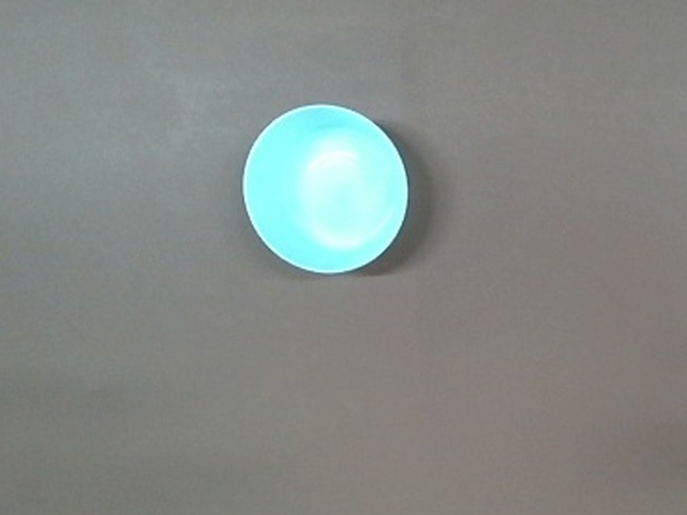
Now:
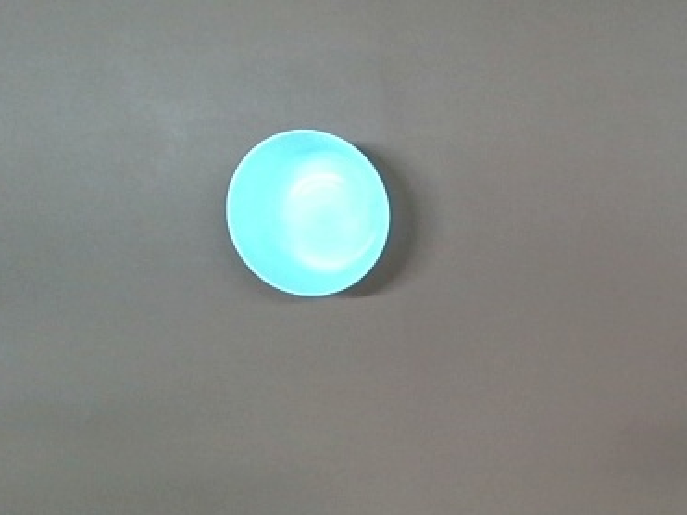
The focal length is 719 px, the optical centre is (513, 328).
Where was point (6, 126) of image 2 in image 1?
[19, 93]
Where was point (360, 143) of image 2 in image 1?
[379, 120]
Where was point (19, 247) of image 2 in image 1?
[29, 215]
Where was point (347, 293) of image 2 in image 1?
[361, 271]
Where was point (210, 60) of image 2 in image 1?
[229, 31]
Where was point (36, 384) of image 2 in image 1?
[42, 355]
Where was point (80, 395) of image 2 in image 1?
[87, 367]
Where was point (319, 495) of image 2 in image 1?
[326, 474]
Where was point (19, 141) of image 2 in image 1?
[32, 108]
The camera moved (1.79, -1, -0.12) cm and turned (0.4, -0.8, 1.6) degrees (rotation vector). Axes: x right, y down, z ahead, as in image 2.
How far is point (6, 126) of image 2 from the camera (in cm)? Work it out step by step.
Match in image 1: (19, 93)
Lens distortion: too large to triangulate
Depth ≈ 55.4 cm
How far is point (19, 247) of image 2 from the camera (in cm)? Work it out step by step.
Match in image 1: (29, 215)
Lens distortion: too large to triangulate
Depth ≈ 57.1 cm
